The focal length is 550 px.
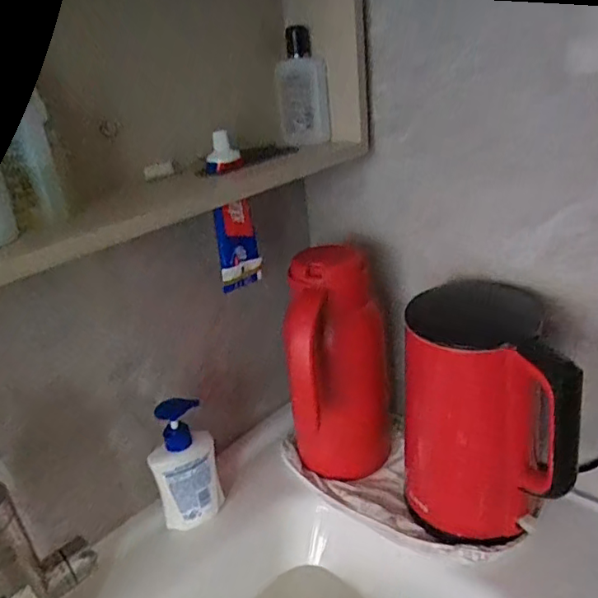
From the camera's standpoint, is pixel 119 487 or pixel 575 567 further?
pixel 119 487

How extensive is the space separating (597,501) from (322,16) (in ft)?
2.232

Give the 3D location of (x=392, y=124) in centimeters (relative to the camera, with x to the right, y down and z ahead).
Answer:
(10.1, -18.8, 59.6)

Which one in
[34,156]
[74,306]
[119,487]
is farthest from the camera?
[119,487]

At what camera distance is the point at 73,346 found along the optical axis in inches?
24.67

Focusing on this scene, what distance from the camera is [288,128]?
706 mm

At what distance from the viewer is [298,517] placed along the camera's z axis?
28.39 inches

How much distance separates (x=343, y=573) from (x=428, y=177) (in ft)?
1.624

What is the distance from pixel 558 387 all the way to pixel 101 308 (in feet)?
1.566

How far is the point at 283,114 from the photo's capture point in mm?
702

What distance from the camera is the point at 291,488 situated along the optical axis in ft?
2.460

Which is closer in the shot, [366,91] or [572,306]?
[572,306]

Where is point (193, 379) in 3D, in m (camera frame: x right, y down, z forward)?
(-0.140, 0.106, 0.728)

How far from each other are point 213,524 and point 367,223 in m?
0.432

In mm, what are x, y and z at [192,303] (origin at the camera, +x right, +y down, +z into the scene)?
(-135, 6, 699)

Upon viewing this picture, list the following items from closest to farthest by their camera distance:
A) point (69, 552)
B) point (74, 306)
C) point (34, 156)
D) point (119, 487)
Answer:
1. point (34, 156)
2. point (69, 552)
3. point (74, 306)
4. point (119, 487)

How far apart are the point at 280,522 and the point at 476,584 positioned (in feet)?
0.842

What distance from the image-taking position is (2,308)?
0.566 meters

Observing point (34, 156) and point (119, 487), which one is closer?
point (34, 156)

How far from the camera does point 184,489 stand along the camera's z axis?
2.102 ft

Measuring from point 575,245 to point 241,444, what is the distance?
1.599ft

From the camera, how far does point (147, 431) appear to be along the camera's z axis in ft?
2.289

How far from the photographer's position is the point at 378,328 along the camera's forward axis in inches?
27.91
